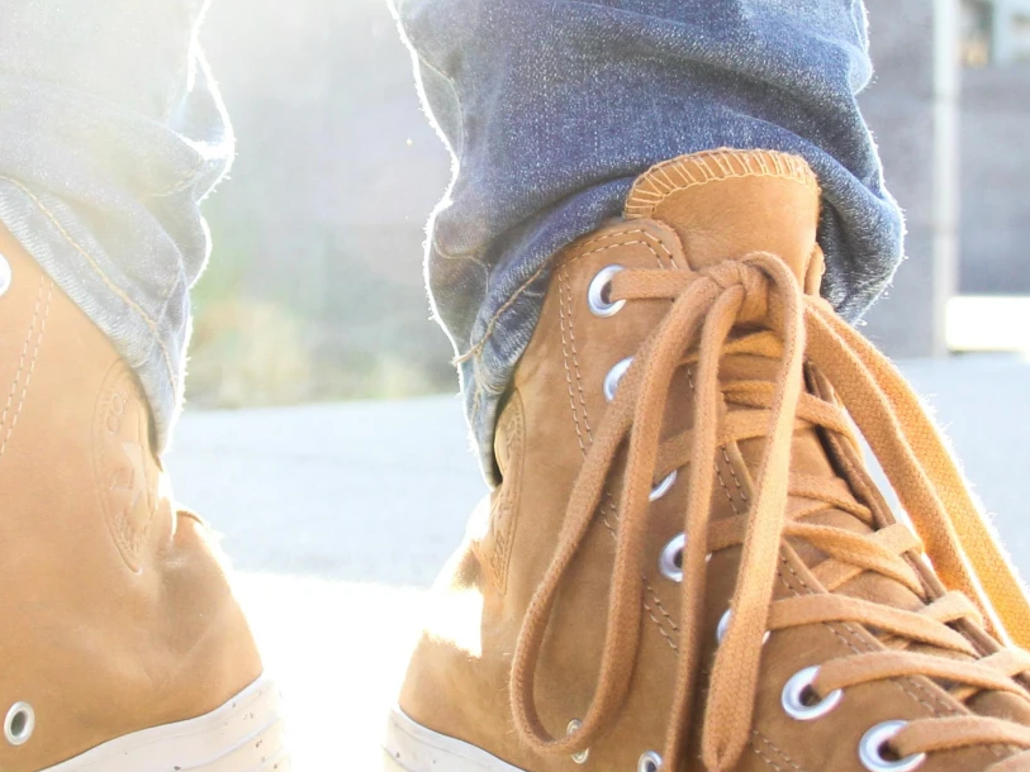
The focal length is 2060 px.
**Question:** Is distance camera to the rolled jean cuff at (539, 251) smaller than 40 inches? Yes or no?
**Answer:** Yes.

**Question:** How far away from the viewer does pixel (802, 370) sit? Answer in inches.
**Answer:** Roughly 18.7 inches from the viewpoint.

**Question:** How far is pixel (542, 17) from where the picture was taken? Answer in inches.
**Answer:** Close to 20.4 inches.

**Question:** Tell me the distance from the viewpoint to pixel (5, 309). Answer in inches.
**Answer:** Looks like 19.7 inches.

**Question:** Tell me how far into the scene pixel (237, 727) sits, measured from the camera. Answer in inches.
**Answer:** Roughly 20.5 inches.

